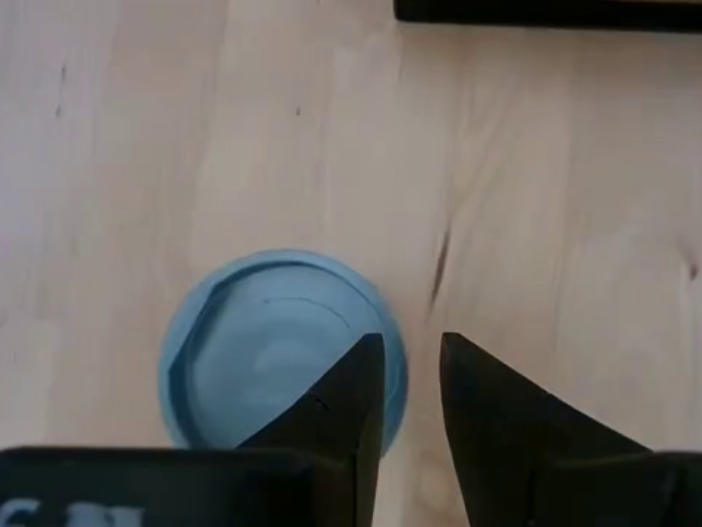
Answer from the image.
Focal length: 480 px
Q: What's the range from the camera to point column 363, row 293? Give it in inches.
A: Estimated at 5.0 inches.
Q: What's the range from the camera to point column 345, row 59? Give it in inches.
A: Estimated at 7.4 inches.
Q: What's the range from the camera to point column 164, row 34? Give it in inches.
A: Estimated at 7.8 inches.
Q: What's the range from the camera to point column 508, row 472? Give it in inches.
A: Estimated at 2.6 inches.
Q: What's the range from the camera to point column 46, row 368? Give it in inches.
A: Estimated at 7.4 inches.
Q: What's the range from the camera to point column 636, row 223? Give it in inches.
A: Estimated at 6.6 inches.
